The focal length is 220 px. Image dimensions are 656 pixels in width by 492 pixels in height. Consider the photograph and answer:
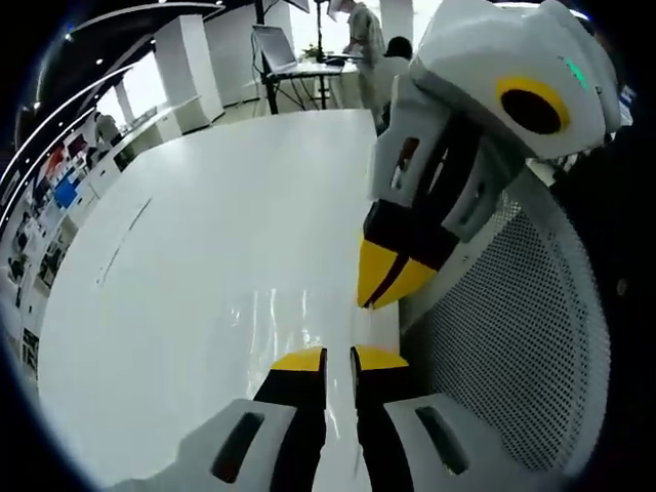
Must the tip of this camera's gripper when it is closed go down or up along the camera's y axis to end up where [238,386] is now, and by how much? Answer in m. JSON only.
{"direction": "down", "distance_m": 0.093}

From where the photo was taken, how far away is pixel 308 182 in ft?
1.196

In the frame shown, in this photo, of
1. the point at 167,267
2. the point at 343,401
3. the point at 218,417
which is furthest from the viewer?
the point at 167,267

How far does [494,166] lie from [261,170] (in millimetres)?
411

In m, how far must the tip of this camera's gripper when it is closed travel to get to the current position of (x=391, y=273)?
0.050

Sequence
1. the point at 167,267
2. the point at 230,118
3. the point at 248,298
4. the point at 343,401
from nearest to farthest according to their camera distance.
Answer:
the point at 343,401
the point at 248,298
the point at 167,267
the point at 230,118

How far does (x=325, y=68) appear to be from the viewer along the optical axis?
25.11 inches

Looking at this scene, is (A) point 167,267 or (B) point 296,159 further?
(B) point 296,159

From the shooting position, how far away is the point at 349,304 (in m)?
0.227

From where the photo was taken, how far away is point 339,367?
187 millimetres

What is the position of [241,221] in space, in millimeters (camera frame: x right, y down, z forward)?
(-146, -39, 318)

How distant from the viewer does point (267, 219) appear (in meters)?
0.315

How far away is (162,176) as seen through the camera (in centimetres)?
47.4

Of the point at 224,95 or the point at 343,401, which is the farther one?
the point at 224,95

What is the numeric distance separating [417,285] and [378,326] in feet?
0.358

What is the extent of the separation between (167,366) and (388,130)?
320 mm

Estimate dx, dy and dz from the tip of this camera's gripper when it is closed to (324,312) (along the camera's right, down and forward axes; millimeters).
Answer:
(-8, 19, 100)

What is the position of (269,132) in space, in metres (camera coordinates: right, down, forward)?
(-0.185, -0.323, 0.536)

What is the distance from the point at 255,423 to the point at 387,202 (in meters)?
0.107

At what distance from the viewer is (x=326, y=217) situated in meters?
0.309

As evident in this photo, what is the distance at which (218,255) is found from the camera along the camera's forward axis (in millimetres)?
279

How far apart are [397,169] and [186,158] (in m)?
0.691

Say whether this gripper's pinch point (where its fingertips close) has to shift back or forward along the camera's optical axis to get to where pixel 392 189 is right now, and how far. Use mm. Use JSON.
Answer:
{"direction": "back", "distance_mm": 25}

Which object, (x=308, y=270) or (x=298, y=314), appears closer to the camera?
(x=298, y=314)

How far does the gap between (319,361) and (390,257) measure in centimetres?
6.3

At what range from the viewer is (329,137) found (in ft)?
1.567

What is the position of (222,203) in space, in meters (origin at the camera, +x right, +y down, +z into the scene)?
(-0.201, -0.079, 0.351)
